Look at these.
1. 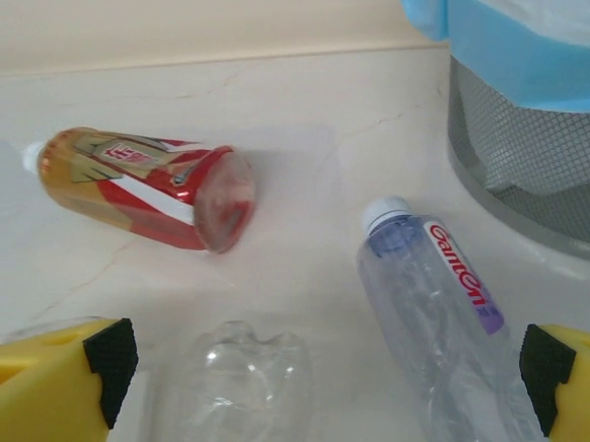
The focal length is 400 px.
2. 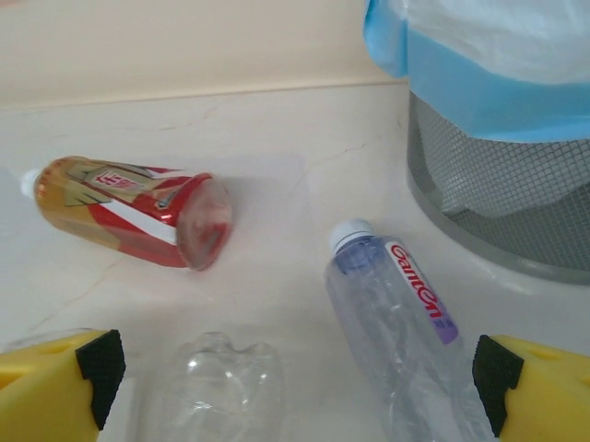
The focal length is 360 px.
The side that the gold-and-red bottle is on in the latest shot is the left.
